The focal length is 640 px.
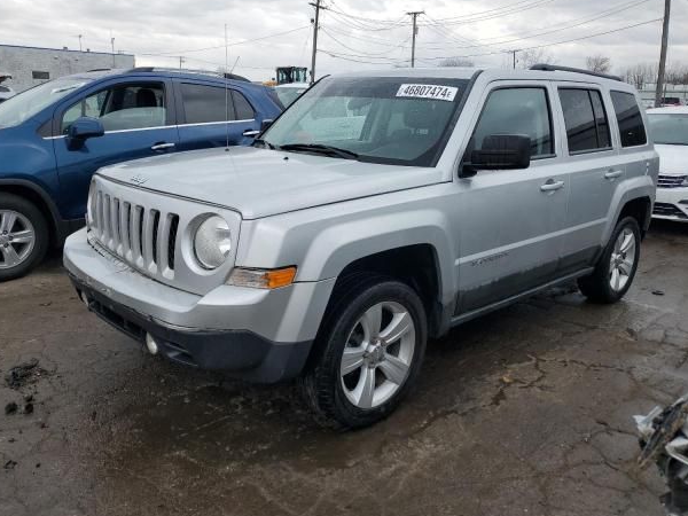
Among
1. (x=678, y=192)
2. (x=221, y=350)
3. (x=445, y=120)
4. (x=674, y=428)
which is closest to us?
(x=674, y=428)

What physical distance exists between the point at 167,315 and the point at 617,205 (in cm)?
369

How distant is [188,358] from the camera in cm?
287

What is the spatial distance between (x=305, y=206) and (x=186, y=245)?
563 millimetres

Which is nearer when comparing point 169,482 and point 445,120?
point 169,482

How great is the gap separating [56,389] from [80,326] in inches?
40.7

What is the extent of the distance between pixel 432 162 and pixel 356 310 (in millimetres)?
998

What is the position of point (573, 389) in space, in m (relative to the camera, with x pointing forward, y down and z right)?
(3.92, 0.80, 1.41)

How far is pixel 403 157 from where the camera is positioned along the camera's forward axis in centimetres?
361

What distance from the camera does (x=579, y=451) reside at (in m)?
3.22

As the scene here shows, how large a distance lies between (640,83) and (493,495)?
81.9 metres

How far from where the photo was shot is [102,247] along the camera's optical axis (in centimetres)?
361

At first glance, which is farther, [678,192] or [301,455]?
[678,192]

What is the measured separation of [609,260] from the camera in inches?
206

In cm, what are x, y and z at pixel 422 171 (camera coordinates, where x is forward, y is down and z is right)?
(343, -46, 42)

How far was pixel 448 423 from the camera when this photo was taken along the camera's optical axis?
347 centimetres

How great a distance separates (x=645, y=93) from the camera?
55629 mm

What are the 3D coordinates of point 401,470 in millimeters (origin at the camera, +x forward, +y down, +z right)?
(3030, 1004, 274)

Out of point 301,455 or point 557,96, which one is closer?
point 301,455

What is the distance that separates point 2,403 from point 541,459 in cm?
290

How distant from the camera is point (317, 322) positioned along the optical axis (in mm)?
2877

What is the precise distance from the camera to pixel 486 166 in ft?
11.5

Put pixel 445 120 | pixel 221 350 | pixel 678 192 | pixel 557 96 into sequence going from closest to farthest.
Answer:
pixel 221 350, pixel 445 120, pixel 557 96, pixel 678 192
